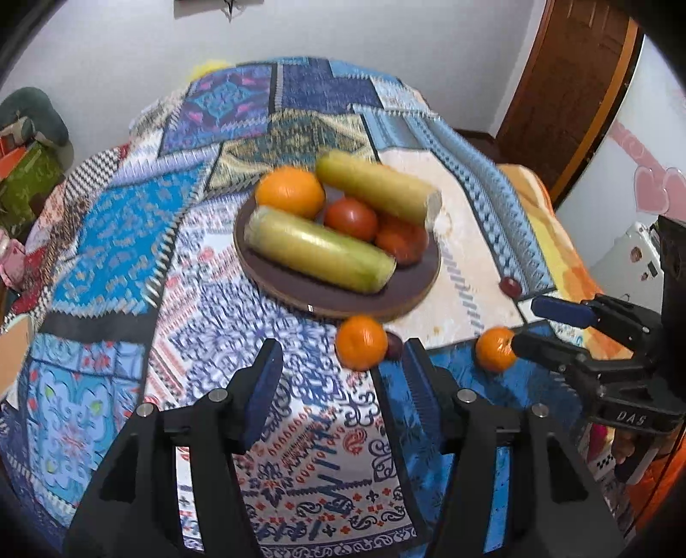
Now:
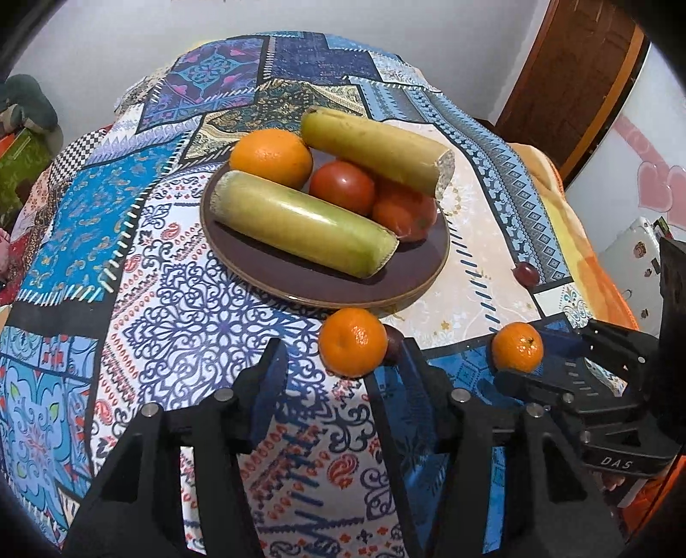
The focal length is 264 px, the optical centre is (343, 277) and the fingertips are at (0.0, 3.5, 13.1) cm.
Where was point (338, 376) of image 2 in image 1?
[350, 369]
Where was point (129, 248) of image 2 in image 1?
[168, 268]
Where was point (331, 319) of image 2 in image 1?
[344, 326]
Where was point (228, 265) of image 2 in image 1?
[260, 283]
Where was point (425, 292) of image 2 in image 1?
[419, 304]
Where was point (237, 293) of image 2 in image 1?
[269, 306]
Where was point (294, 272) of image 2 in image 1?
[314, 290]
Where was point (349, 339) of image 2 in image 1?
[358, 341]
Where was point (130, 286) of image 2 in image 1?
[172, 300]
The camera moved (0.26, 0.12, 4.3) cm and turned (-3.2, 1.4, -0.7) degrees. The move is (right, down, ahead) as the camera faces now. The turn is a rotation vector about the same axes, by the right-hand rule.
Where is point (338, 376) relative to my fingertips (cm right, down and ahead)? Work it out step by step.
Match in image 1: (350, 369)
Lens distortion: small
Without the rotation = (350, 369) rotated by (3.2, -1.4, 0.7) degrees = (342, 353)
Parallax in y = 353 − 376 = -23 px
Pixels from centre = 353 − 277 = 76 px
Depth = (focal length × move down − pixels from centre × move ahead) / parallax = (264 × 0.12 − 76 × 4.3) / (-23) = (31.68 − 326.8) / (-23) = -295.12 / (-23) = 12.8 cm
Right of the camera ≈ -0.3 cm
Down from the camera ≈ 5.1 cm
Offset = (right, down, depth) − fingertips = (-0.3, 5.1, 12.8) − (0.0, 3.5, 13.1) = (-0.3, 1.6, -0.3) cm
If I closed now, would that point be between the fingertips? maybe
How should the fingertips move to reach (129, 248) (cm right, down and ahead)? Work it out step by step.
Match in image 1: (168, 268)
Lens distortion: too large to triangulate
Depth ≈ 15.3 cm
Right of the camera ≈ -16.5 cm
Down from the camera ≈ -2.2 cm
Offset = (right, down, depth) − fingertips = (-16.5, -2.2, 15.3) − (0.0, 3.5, 13.1) = (-16.5, -5.7, 2.2) cm
If I closed now, would that point be between the fingertips? no
